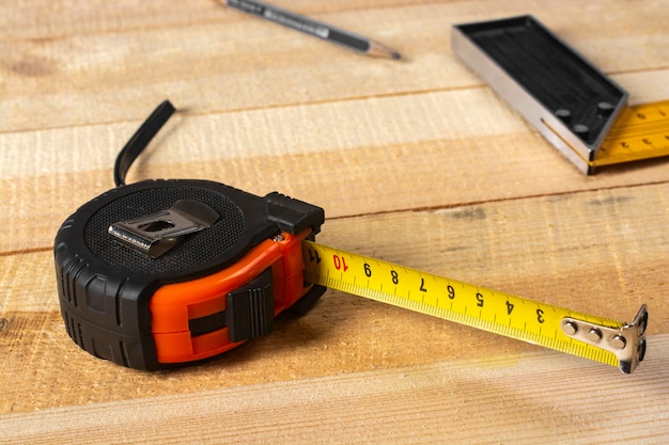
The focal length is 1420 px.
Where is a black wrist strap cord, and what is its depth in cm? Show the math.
Pixel: (141, 140)
Edge pixels: (114, 183), (169, 101)
Apparent span = √((169 - 114)² + (183 - 101)²) = 99 px
Real span ≈ 4.1 cm
Distance = focal length × real span / apparent span = 1420 × 4.1 / 99 = 58.8 cm
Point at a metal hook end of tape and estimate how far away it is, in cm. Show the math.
Pixel: (613, 338)
Edge pixels: (561, 327), (644, 345)
Apparent span = √((644 - 561)² + (345 - 327)²) = 85 px
Real span ≈ 2.6 cm
Distance = focal length × real span / apparent span = 1420 × 2.6 / 85 = 43.4 cm
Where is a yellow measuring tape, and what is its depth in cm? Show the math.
Pixel: (479, 305)
Edge pixels: (306, 260), (642, 350)
Apparent span = √((642 - 306)² + (350 - 260)²) = 348 px
Real span ≈ 11.2 cm
Distance = focal length × real span / apparent span = 1420 × 11.2 / 348 = 45.7 cm
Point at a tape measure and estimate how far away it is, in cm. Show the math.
Pixel: (254, 276)
Edge pixels: (53, 247), (643, 328)
Apparent span = √((643 - 53)² + (328 - 247)²) = 596 px
Real span ≈ 19.0 cm
Distance = focal length × real span / apparent span = 1420 × 19.0 / 596 = 45.3 cm
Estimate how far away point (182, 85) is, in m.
0.645
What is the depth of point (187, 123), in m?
0.612
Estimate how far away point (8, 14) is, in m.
0.723
